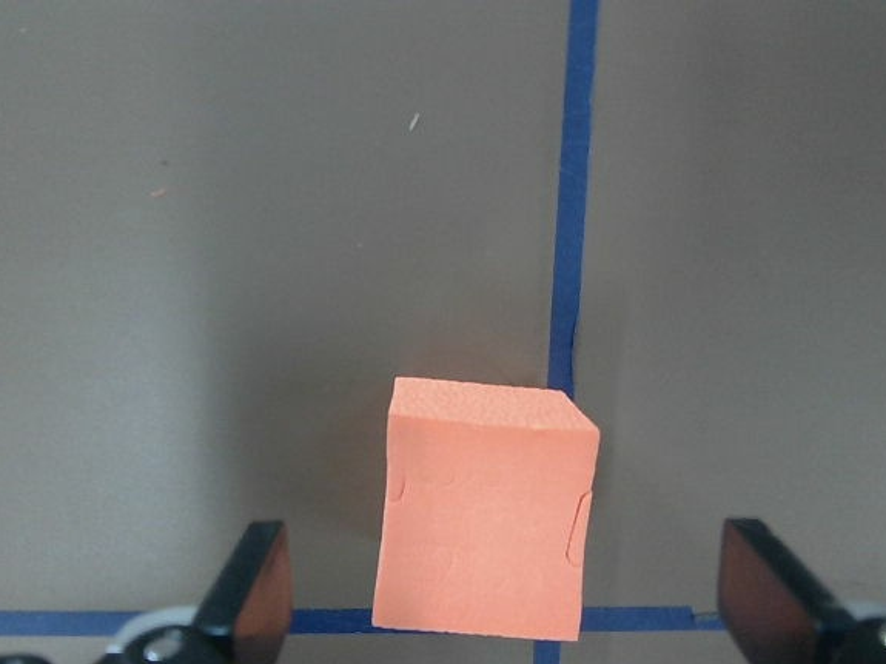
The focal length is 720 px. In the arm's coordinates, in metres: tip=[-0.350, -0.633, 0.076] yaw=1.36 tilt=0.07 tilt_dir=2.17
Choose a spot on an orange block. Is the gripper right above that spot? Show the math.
Orange block: at (490, 462)
Going straight down, the gripper lands at: (489, 488)
Gap right in the picture ≈ 0.000 m
Gap up in the picture ≈ 0.007 m
Picture right, in the arm's axes = (cos(yaw), sin(yaw)) = (cos(1.36), sin(1.36)) = (0.209, 0.978)
Picture up, in the arm's axes = (-sin(yaw), cos(yaw)) = (-0.978, 0.209)
Move = gap right × picture right + gap up × picture up = 0.000 × (0.209, 0.978) + 0.007 × (-0.978, 0.209) = (-0.007, 0.001) m
New position = tip + move = (-0.350, -0.633) + (-0.007, 0.001) = (-0.357, -0.632) m
Distance to move = √((-0.007)² + 0.001²) = 0.007 m
Lined up (within 0.02 m)? 0.007 < 0.02, so yes
